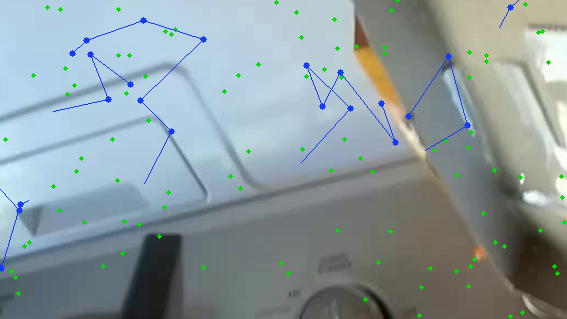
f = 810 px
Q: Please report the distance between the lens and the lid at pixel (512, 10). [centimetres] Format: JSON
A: {"value_cm": 33.3}
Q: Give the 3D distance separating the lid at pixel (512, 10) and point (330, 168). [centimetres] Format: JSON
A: {"value_cm": 30.8}
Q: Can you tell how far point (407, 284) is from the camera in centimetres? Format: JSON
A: {"value_cm": 58.0}
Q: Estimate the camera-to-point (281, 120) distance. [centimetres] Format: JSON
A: {"value_cm": 60.3}
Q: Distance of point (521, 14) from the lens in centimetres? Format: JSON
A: {"value_cm": 33.3}
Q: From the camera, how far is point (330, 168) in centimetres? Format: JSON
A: {"value_cm": 62.9}
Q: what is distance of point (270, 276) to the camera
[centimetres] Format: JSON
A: {"value_cm": 61.9}
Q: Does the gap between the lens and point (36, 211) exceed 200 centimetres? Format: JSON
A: {"value": false}
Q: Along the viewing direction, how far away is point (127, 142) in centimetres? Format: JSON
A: {"value_cm": 62.8}
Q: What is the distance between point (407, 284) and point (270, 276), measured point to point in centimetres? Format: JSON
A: {"value_cm": 10.5}
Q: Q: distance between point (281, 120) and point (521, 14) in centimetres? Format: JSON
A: {"value_cm": 28.8}
